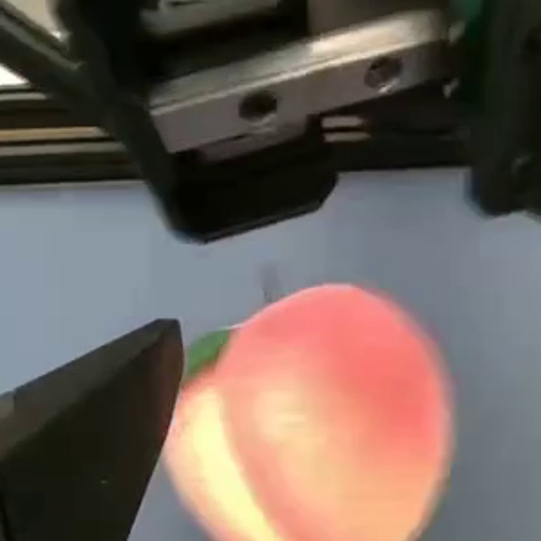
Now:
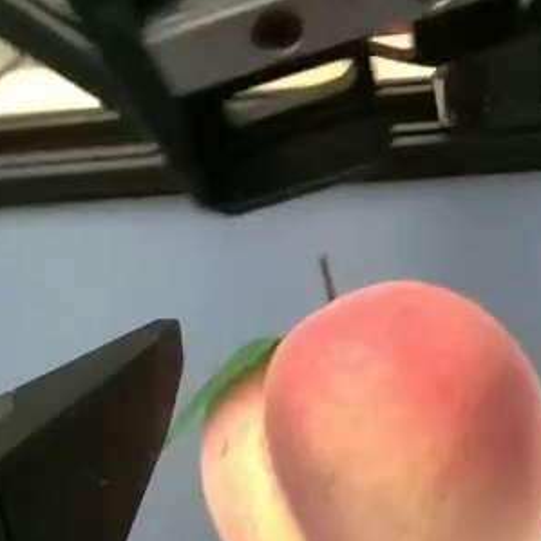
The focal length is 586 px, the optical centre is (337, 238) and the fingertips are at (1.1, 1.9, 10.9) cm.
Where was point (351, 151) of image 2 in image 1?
[305, 188]
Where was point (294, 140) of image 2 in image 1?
[259, 177]
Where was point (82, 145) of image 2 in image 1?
[8, 126]
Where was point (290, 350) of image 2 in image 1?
[246, 346]
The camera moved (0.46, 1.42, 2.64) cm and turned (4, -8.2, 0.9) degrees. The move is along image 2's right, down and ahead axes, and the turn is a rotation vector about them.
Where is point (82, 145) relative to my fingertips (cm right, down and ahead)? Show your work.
Match in image 1: (8, 126)
Lens distortion: small
With the camera's turn undone = (8, 126) rotated by (-4, 8.2, -0.9) degrees = (112, 178)
Disparity in y = 178 − 145 = 33 px
Pixels from centre = 178 − 238 = -60 px
Depth = (focal length × move down − pixels from centre × move ahead) / disparity = (586 × 1.42 − (-60) × 2.64) / 33 = (832.12 − (-158.4)) / 33 = 990.52 / 33 = 30.0 cm
Right of the camera ≈ -13.2 cm
Down from the camera ≈ -4.8 cm
Offset = (right, down, depth) − fingertips = (-13.2, -4.8, 30.0) − (1.1, 1.9, 10.9) = (-14.3, -6.7, 19.1) cm
Would the fingertips close on that exact spot? no
